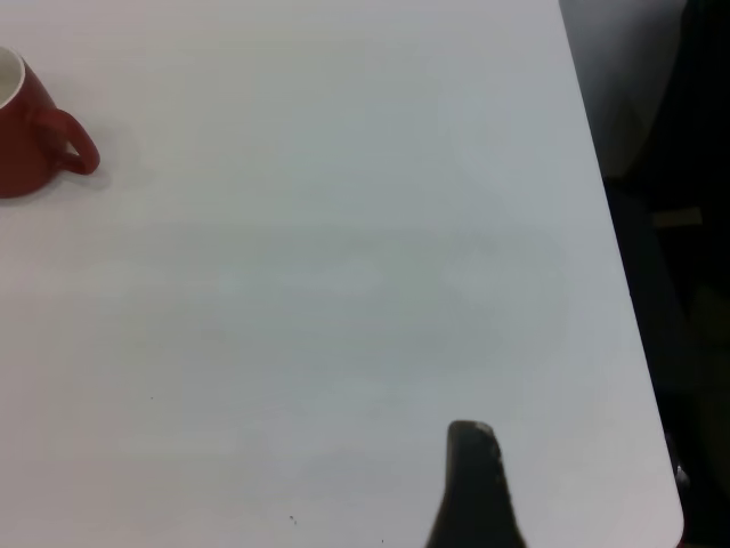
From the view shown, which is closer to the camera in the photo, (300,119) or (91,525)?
(91,525)

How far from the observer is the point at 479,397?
1.555ft

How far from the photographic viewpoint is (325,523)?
43.1cm

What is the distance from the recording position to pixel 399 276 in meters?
0.516

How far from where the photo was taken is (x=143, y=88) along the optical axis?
59.5 cm

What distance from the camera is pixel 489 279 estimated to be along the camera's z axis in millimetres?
518

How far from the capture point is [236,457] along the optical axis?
1.472 ft

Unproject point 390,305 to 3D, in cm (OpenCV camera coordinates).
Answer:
(2.3, 1.9, 50.5)

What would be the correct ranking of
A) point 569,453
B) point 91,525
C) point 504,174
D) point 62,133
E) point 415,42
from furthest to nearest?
point 415,42 → point 504,174 → point 62,133 → point 569,453 → point 91,525

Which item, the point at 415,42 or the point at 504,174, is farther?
the point at 415,42

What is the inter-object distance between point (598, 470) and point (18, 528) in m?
0.363

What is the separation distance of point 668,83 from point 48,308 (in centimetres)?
64.7

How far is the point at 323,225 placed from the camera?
0.535 meters

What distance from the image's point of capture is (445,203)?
549 millimetres

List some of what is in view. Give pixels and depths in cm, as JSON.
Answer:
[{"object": "red cup", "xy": [29, 133], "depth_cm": 49.3}]

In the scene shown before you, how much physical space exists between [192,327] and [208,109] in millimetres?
201

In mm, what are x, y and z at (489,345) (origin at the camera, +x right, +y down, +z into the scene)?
(93, 47, 493)

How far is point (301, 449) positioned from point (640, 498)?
0.218 metres
